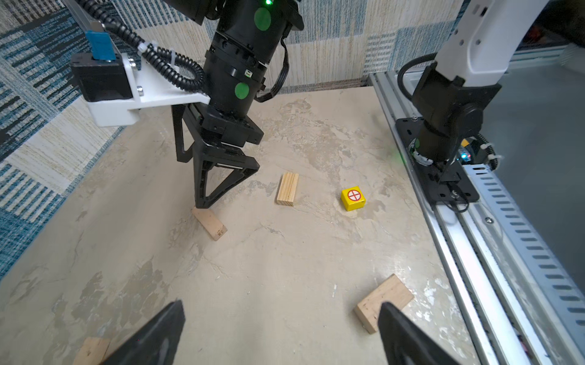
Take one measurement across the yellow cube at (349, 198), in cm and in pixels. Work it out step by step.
Real span: about 3.5 cm
Opposite edges: (342, 201), (363, 195)
Apparent span = sqrt((363 - 342)^2 + (201 - 195)^2) = 22 px
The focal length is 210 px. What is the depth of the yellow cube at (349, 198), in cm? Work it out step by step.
Depth = focal length * real span / apparent span = 210 * 3.5 / 22 = 33.4 cm
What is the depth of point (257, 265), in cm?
30.8
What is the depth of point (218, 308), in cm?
28.0
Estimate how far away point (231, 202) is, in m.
0.39
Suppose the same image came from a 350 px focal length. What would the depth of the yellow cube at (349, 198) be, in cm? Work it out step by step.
Depth = focal length * real span / apparent span = 350 * 3.5 / 22 = 55.7 cm
